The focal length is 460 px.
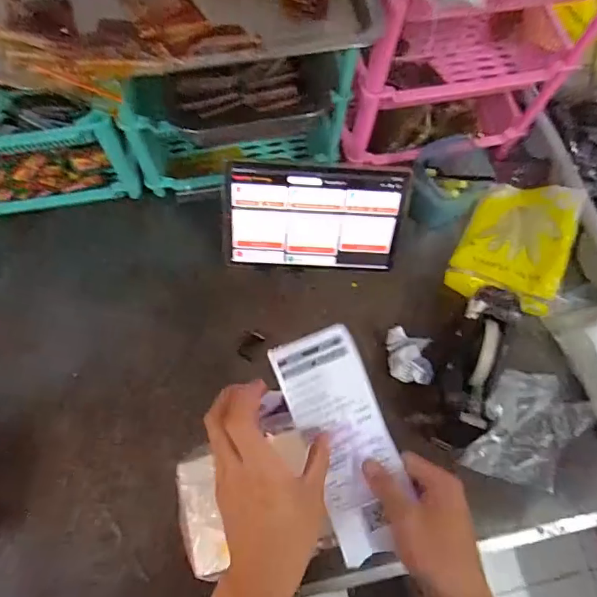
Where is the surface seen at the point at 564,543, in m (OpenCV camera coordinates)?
(0.752, 0.691, 1.306)

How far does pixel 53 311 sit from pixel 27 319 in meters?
0.037

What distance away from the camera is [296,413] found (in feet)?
1.410

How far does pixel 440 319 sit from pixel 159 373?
0.411 meters

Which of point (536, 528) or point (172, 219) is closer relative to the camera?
point (536, 528)

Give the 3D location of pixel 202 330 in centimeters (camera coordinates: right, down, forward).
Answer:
(-14.1, 4.6, 67.8)

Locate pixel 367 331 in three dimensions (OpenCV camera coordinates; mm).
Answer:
(103, 49, 690)

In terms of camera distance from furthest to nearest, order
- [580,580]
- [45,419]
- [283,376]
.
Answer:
[580,580] > [45,419] > [283,376]

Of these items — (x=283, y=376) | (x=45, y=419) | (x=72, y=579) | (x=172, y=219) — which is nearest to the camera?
(x=283, y=376)

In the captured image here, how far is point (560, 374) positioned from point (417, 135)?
432 mm

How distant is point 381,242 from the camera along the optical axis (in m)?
0.683

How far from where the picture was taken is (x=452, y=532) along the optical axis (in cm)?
35.9

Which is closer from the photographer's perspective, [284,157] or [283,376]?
[283,376]

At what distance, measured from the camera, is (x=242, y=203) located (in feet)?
2.098

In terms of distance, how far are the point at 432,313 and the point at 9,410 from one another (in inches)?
23.98

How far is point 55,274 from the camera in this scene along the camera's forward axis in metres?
0.708

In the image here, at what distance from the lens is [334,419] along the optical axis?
0.432 meters

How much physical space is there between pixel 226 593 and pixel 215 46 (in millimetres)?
443

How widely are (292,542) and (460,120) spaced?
2.227 feet

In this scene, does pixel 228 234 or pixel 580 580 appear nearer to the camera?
pixel 228 234

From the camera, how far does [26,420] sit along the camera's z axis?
2.085 ft

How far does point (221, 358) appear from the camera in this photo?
2.178ft

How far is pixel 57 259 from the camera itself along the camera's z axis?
0.710 meters
